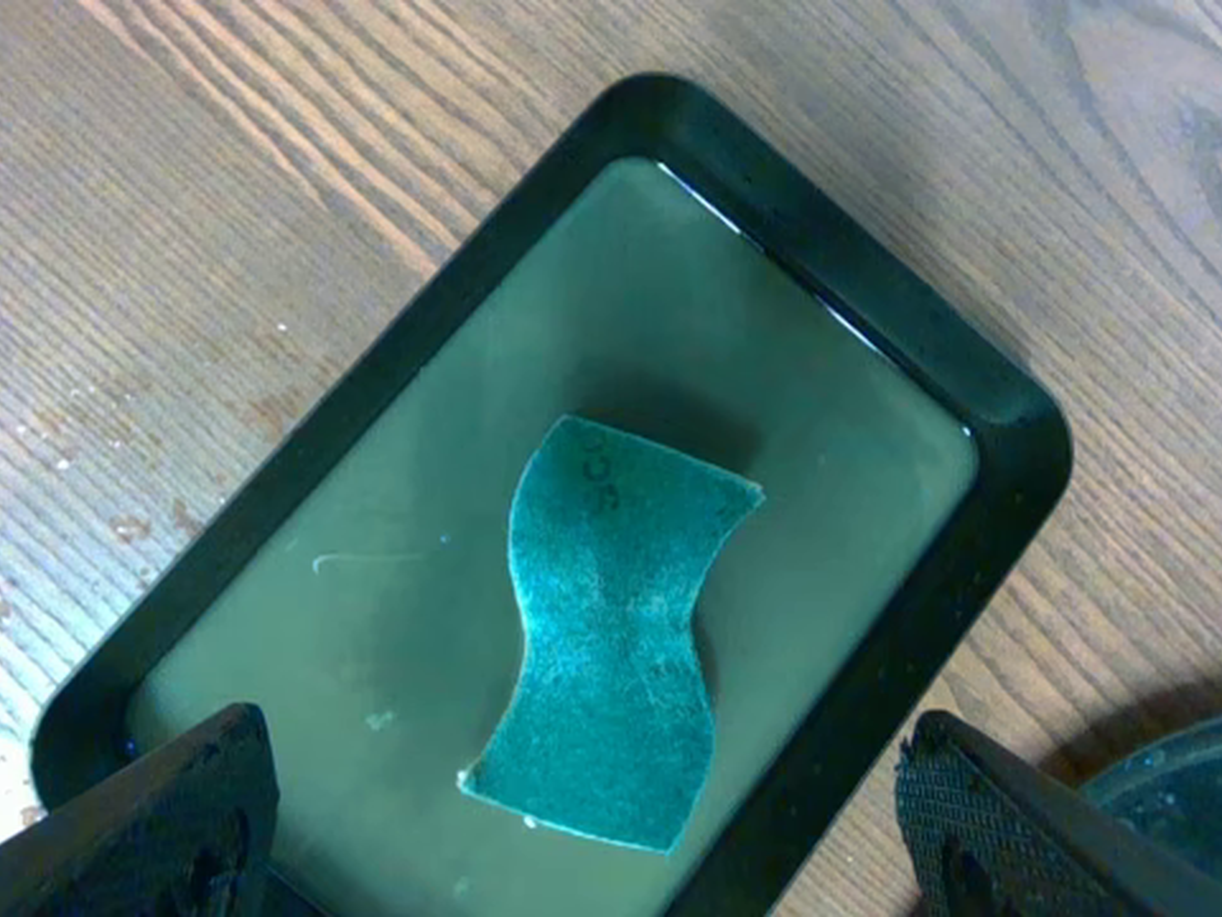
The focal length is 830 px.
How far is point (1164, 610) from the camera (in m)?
0.30
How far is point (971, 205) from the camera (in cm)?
30.5
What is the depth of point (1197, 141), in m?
0.32
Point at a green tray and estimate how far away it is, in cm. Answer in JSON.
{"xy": [966, 406], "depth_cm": 28.7}
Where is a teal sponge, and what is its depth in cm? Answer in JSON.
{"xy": [609, 635], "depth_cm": 24.2}
